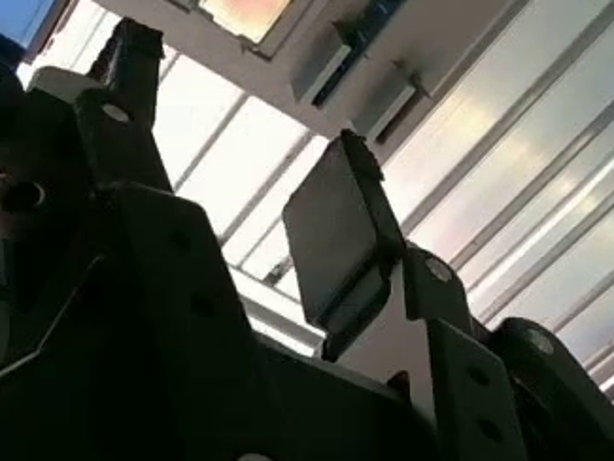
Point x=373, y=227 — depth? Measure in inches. 5.3 in
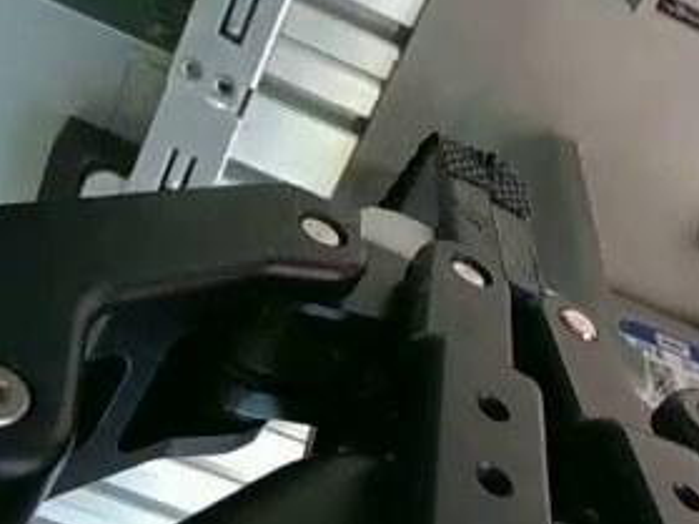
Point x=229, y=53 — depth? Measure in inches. 7.6 in
